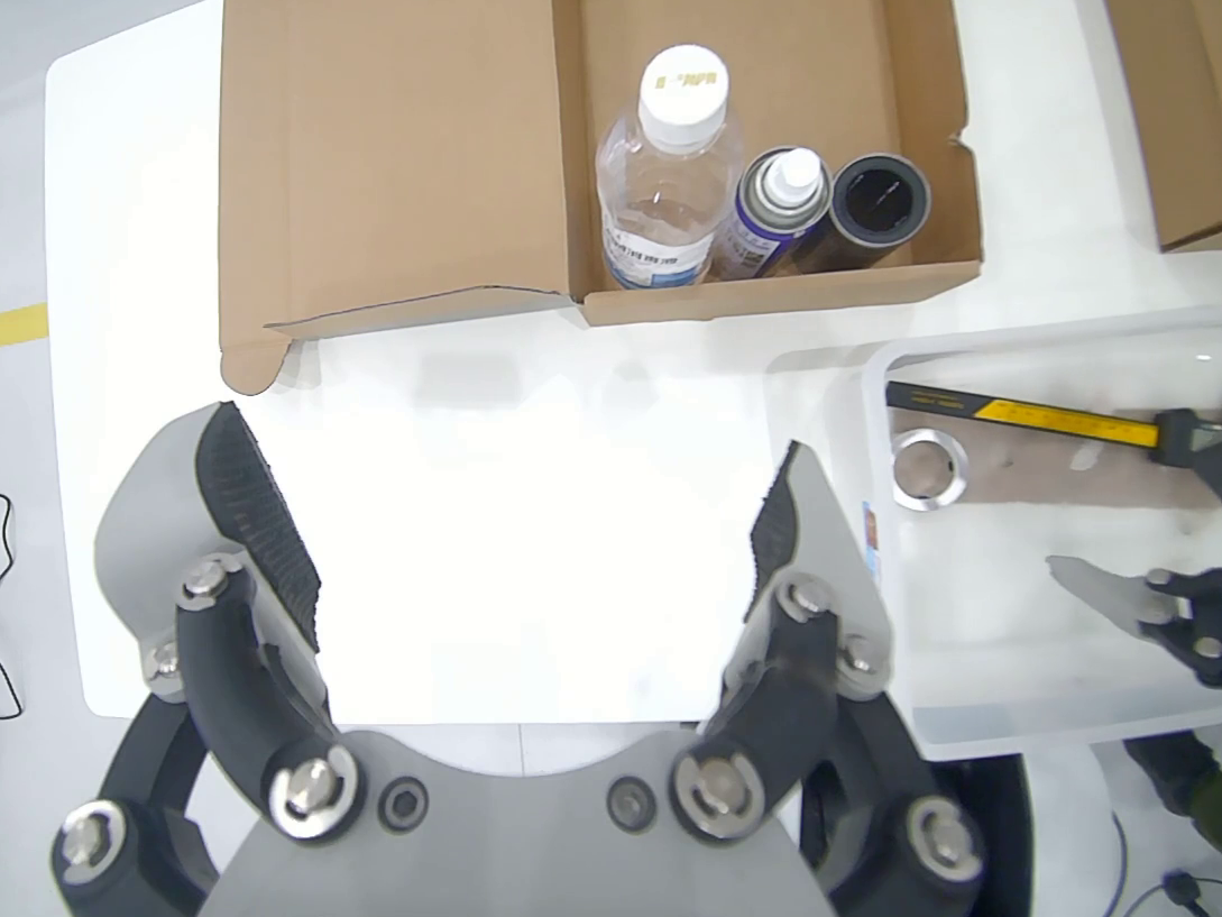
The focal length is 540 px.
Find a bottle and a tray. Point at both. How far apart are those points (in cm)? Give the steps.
Bottle: pixel (665, 168), depth ≈ 21.3 cm
Tray: pixel (1046, 336), depth ≈ 31.1 cm
Gap across the image ≈ 26.4 cm
Depth gap = 31.1 − 21.3 = 9.8 cm
Distance = √(gap across the image² + depth gap²) = √(26.4² + 9.8²) = 28.2 cm
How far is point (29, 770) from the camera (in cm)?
132.8
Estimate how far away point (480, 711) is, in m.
0.380
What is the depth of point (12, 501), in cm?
135.8
